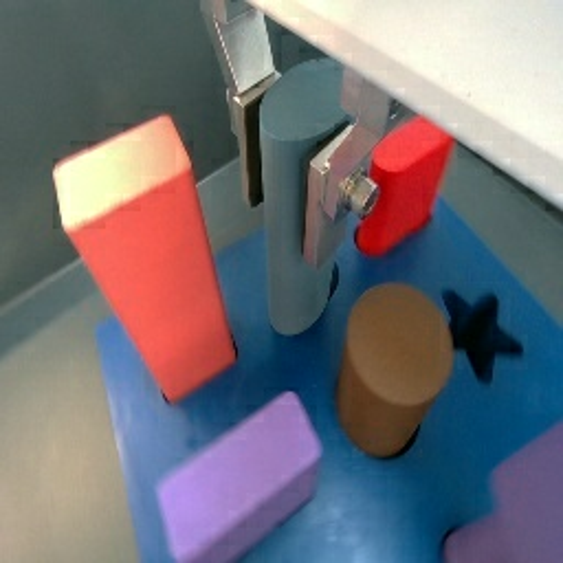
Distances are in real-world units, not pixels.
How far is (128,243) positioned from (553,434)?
4.88 inches

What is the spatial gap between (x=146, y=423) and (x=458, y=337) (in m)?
0.170

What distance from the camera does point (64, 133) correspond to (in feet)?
0.830

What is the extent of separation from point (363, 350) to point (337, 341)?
0.191ft

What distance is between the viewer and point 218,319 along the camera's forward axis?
160 mm

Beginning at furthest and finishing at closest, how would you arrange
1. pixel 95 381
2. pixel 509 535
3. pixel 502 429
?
pixel 95 381
pixel 502 429
pixel 509 535

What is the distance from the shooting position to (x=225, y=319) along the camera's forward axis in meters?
0.165

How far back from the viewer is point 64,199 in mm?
104

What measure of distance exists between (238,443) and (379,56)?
9.7 cm

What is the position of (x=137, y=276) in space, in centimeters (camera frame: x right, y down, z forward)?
(-4.9, -0.1, 12.2)

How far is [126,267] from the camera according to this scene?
117 mm

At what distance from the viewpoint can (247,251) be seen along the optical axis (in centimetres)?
22.2

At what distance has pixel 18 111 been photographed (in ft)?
0.766

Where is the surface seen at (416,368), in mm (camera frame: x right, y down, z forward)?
(53, 24, 128)

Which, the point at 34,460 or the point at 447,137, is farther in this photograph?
the point at 34,460

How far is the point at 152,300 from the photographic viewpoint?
132 millimetres

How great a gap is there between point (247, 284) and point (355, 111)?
0.400 feet

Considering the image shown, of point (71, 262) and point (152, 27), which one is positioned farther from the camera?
point (71, 262)

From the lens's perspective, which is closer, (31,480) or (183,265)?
(183,265)

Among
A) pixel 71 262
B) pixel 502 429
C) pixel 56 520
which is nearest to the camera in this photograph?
pixel 502 429

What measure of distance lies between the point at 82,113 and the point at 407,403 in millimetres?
265

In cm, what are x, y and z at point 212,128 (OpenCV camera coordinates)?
(-5.8, -10.5, 31.5)

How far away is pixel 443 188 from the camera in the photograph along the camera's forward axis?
309 millimetres
